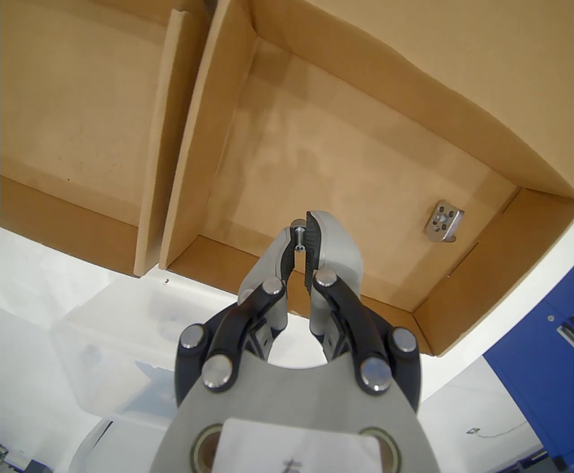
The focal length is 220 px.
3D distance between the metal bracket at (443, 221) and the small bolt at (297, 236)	18cm.
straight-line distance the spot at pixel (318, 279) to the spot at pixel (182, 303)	28cm.
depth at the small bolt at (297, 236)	13cm.
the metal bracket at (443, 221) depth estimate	22cm.
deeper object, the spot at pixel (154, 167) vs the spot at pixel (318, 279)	The spot at pixel (154, 167).
